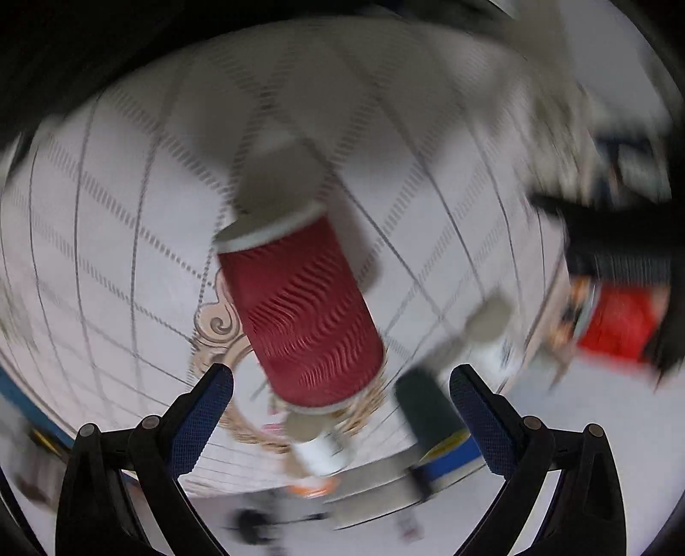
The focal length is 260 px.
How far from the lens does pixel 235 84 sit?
0.377 ft

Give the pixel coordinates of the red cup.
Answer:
(299,312)

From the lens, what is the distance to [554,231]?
289mm

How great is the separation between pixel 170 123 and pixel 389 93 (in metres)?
0.149

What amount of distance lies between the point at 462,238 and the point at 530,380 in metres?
0.847

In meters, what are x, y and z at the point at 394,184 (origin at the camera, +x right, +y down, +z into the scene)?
(0.043, -0.082, 0.190)

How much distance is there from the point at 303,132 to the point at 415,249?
0.142 meters

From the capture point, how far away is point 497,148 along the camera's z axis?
7.56 inches

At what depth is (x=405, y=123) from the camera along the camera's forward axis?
16.2 centimetres

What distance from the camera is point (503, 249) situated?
277 mm

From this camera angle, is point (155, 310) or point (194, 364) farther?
point (194, 364)

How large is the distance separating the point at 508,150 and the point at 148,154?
0.307 metres

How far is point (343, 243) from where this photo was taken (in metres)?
0.208

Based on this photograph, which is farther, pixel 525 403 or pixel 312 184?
pixel 525 403

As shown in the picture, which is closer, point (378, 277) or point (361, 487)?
point (378, 277)

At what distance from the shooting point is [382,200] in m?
0.195

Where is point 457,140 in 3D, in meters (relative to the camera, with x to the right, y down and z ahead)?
(0.099, -0.126, 0.179)

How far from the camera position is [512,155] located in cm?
20.0
